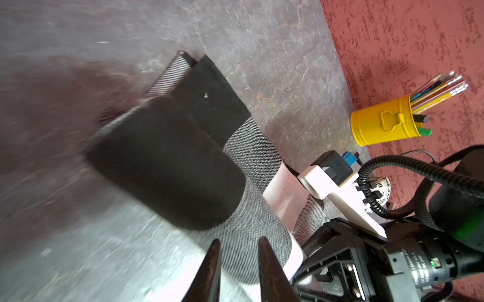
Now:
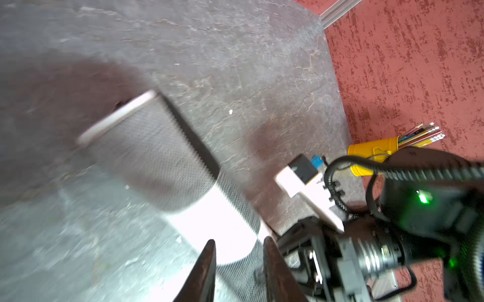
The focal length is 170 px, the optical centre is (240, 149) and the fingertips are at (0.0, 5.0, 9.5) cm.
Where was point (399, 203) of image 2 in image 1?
[461, 215]
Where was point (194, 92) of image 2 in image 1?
[138, 82]
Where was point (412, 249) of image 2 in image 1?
[467, 261]
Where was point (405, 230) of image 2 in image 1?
[466, 245]
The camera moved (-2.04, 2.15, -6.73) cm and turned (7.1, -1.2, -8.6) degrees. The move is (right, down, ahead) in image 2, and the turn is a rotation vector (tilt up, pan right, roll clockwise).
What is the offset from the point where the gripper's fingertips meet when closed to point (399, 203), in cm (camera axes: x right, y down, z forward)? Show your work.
Same point in image 1: (461, 215)
Lens distortion: small
With the camera's turn undone = (461, 215) rotated by (-7.1, 1.2, 8.6) degrees = (472, 280)
Shift in y = 280 − 203 = 77 px
Pixels from centre = 280 − 149 = 131 px
Depth = (focal length × move down − pixels from centre × move ahead) / shift = (170 × 2.15 − 131 × (-6.73)) / 77 = (365.5 − (-881.63)) / 77 = 1247.13 / 77 = 16.2 cm
Right of the camera ≈ 15.3 cm
Down from the camera ≈ 4.8 cm
Offset = (right, down, depth) − fingertips = (15.3, 4.8, 16.2) − (0.0, 5.0, 9.5) = (15.3, -0.2, 6.7) cm
Would closing now pinch that exact spot? no
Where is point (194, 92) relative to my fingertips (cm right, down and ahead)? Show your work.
Same point in image 1: (138, 82)
Lens distortion: small
With the camera's turn undone = (138, 82) rotated by (-7.1, 1.2, 8.6) degrees = (156, 93)
Shift in x = 156 − 194 = -38 px
Pixels from centre = 156 − 240 = -84 px
Depth = (focal length × move right − pixels from centre × move ahead) / shift = (170 × (-2.04) − (-84) × (-6.73)) / (-38) = (-346.8 − 565.32) / (-38) = -912.12 / (-38) = 24.0 cm
Right of the camera ≈ -6.5 cm
Down from the camera ≈ -7.6 cm
Offset = (right, down, depth) − fingertips = (-6.5, -7.6, 24.0) − (0.0, 5.0, 9.5) = (-6.5, -12.6, 14.5) cm
Would closing now pinch that exact spot? no
